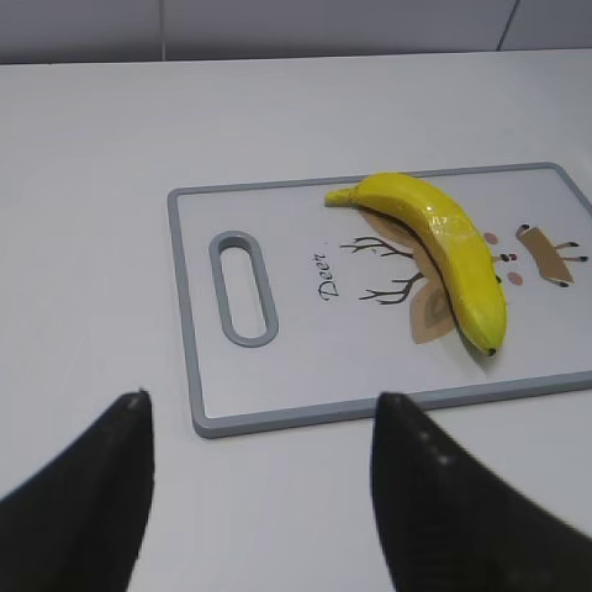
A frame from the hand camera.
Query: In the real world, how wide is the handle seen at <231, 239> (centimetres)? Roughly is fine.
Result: Approximately 4 centimetres.
